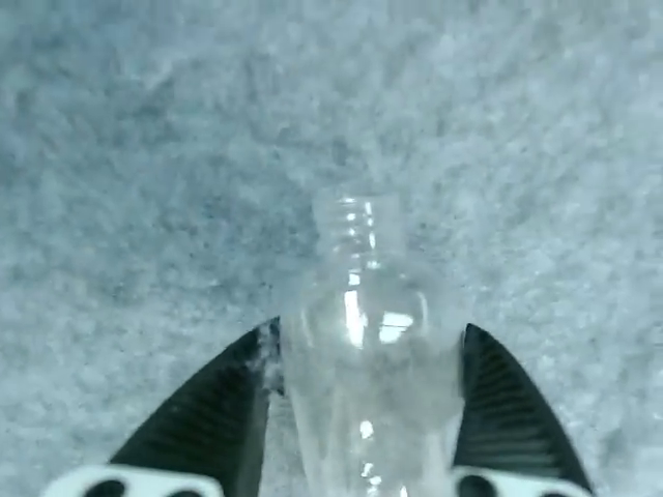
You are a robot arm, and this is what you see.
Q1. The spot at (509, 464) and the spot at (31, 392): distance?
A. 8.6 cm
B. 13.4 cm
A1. B.

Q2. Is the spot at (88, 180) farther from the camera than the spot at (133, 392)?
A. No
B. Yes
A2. A.

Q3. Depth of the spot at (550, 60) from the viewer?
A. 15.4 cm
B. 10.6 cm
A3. B.

